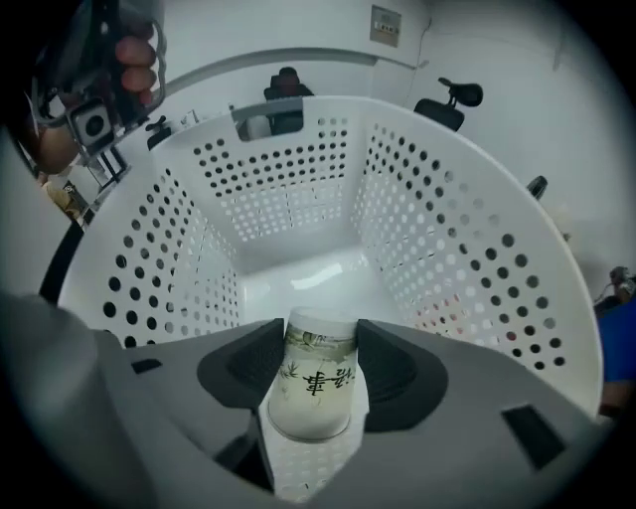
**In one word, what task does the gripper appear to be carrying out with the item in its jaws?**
Placing

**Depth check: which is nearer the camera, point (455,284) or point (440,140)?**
point (440,140)

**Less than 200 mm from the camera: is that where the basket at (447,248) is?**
yep

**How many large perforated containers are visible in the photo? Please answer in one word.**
One

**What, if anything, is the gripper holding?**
A white cup with dark writing

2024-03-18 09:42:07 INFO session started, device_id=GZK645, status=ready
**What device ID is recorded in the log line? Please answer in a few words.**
The device ID is GZK645.

